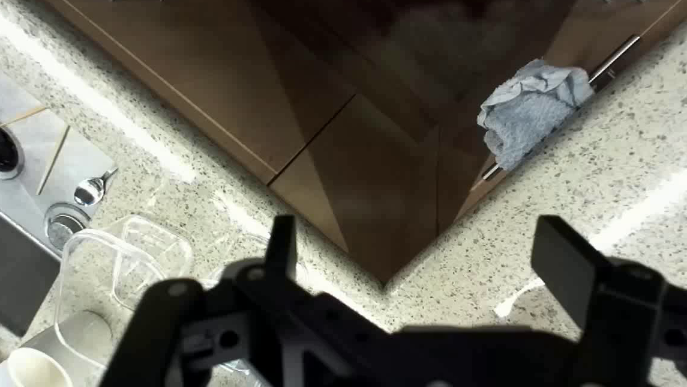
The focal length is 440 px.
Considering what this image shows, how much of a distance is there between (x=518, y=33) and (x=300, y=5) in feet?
1.916

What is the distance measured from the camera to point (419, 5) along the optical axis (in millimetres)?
1163

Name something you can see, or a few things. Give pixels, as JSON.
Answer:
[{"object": "steel sink", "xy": [24, 104]}]

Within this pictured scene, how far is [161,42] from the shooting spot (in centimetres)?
65.0

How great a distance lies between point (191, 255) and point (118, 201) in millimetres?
111

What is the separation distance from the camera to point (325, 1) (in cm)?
120.4

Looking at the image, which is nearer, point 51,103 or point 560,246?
point 560,246

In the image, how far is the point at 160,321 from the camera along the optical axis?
0.096 m

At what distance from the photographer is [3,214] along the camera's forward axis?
79.5cm

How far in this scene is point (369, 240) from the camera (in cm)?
62.9

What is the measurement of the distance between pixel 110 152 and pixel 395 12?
2.957 ft

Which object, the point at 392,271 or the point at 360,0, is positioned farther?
the point at 360,0

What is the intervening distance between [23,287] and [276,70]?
64.3 cm

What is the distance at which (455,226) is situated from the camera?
0.470 meters

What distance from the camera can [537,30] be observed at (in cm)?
100.6

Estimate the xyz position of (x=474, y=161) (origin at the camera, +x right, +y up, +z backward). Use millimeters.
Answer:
(201, 50, -681)

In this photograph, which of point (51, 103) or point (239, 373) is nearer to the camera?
point (51, 103)

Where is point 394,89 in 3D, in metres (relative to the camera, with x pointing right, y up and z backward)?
(0.146, 0.298, -1.261)
